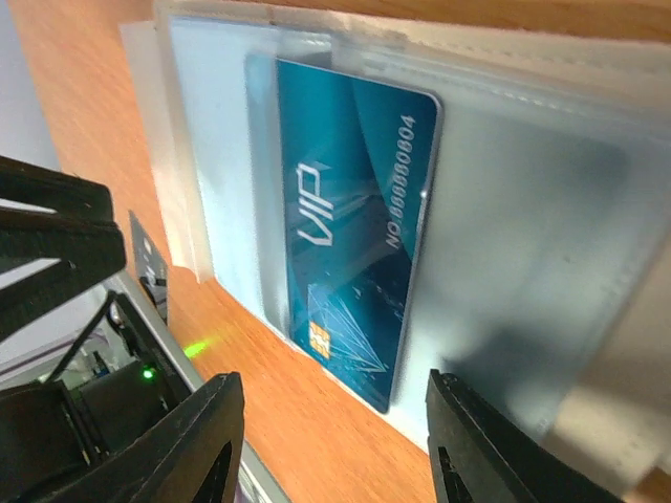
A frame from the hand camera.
Query: If I want the fingers aimed exactly at the teal VIP card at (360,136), how do I shift them without going forward (centimeters)? Answer in JSON. Count right and up as positive.
Result: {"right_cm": 0.5, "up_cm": 5.6}
Query: How far forward along the approach axis does the teal VIP card sit relative to the gripper's fingertips (centimeters)? Answer in JSON.
Result: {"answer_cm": 1.1}
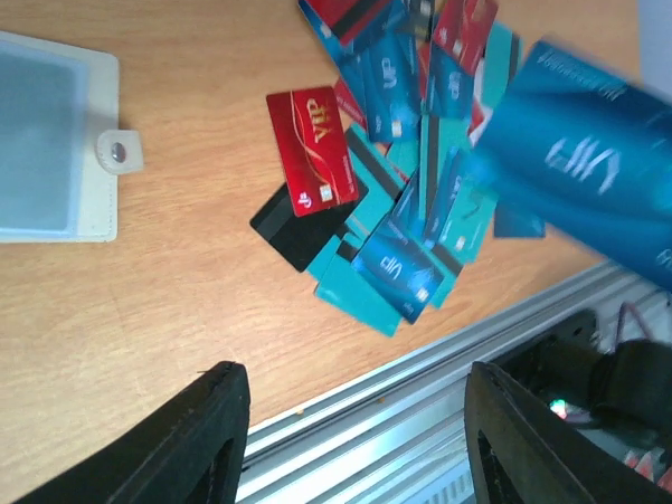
Query: If I want the fingers aimed exactly at the red VIP credit card at (304,115), how do I shift them without going forward (centimeters)? Answer in JSON. Positive means right and up.
Result: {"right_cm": -3.9, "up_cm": 1.2}
Query: How far forward along the approach axis does the red VIP credit card at (304,115) sit relative to the gripper's fingertips (centimeters)? Answer in JSON.
Result: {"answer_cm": 24.1}
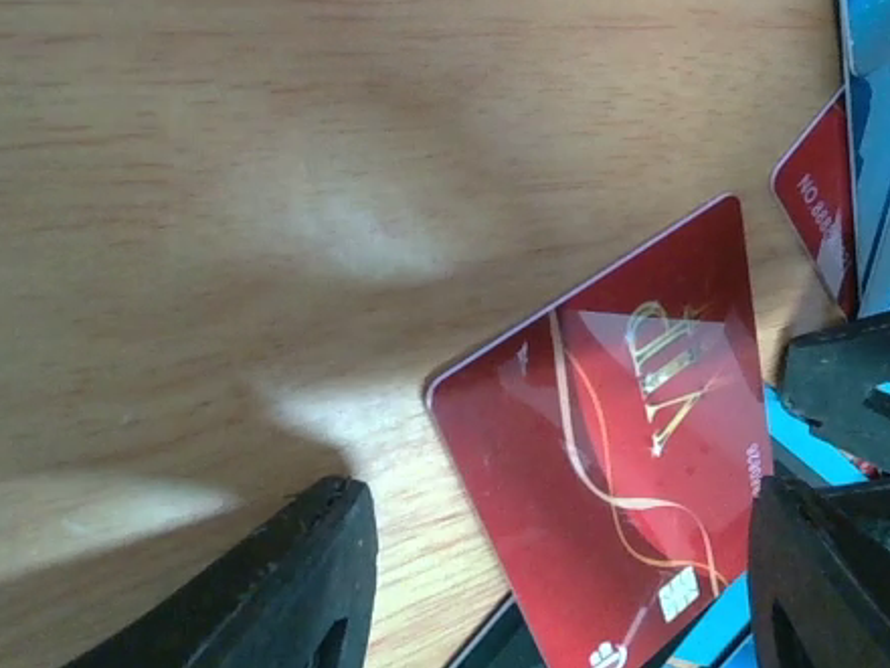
Query: How far forward along the approach axis does the red VIP card at (605,430) sit relative to the gripper's fingertips (centimeters)? Answer in JSON.
Result: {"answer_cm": 2.3}
